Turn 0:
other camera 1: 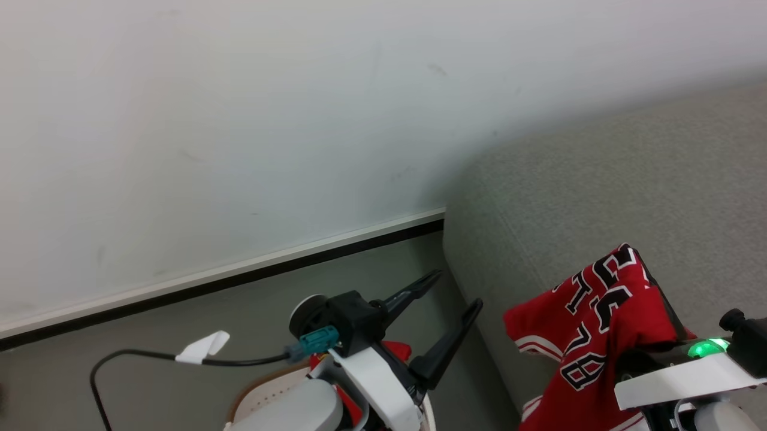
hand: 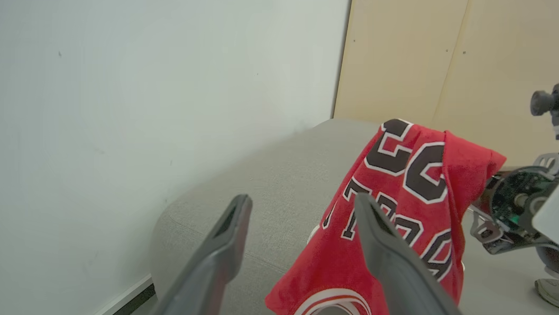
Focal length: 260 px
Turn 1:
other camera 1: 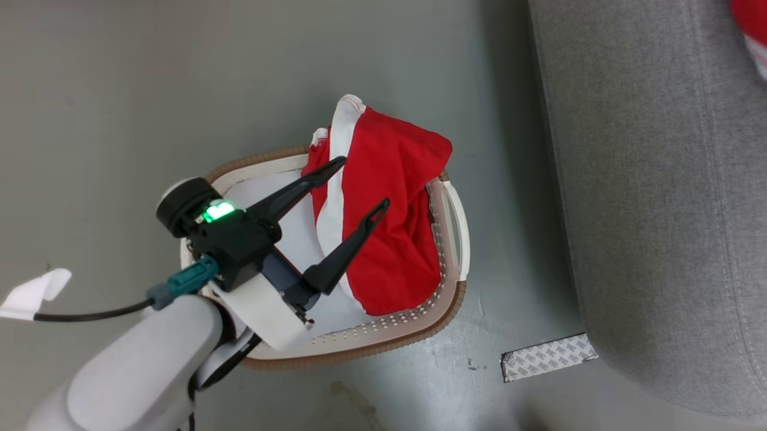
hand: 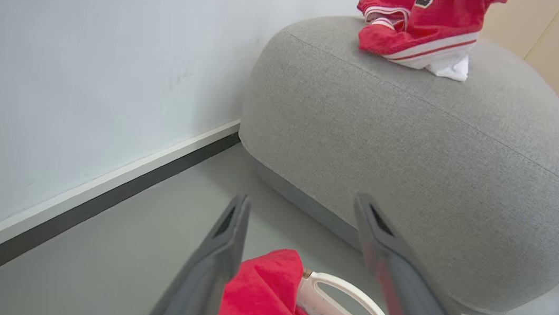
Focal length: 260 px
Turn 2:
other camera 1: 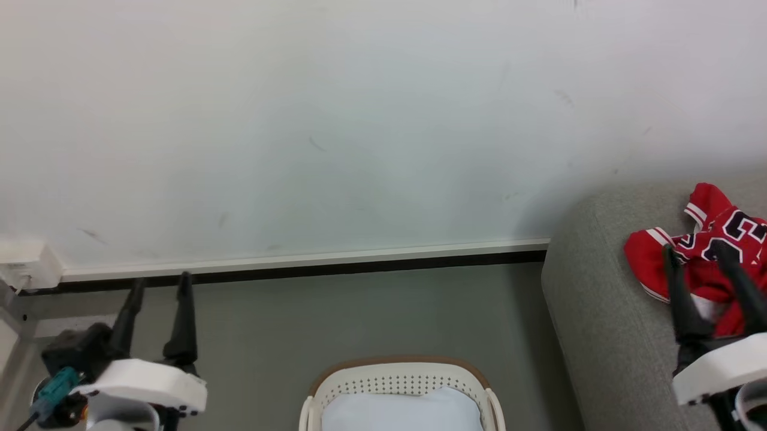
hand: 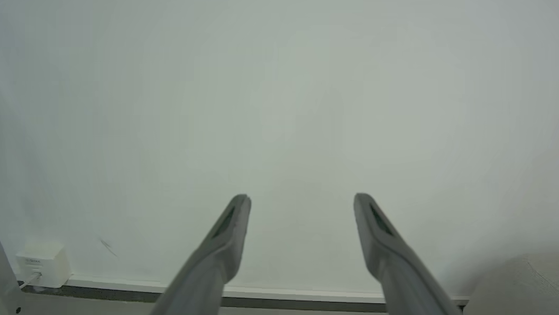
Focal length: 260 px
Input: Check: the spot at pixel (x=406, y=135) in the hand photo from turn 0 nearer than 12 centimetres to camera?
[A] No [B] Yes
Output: A
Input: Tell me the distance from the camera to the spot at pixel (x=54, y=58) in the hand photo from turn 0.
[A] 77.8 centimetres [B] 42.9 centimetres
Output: B
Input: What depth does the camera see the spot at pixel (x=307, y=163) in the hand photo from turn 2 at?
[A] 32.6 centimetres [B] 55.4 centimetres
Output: B
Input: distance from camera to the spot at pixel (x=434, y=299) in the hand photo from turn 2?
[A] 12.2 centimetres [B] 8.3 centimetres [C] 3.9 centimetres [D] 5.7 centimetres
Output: D
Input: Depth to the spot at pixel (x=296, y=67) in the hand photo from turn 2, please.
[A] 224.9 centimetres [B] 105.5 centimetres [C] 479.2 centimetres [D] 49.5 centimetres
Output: D
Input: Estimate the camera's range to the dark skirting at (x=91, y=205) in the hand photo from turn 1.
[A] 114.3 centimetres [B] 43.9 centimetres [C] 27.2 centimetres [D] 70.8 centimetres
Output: B
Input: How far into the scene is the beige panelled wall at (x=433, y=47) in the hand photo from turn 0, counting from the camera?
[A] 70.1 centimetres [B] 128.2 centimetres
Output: B
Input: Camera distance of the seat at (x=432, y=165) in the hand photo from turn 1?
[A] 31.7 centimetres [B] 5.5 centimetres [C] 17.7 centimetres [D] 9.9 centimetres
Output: A
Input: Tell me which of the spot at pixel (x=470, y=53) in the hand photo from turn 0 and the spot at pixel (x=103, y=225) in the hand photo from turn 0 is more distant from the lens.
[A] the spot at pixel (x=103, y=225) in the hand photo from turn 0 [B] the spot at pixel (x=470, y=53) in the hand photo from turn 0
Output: B
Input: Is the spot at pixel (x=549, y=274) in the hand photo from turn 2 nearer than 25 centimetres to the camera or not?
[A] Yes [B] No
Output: B
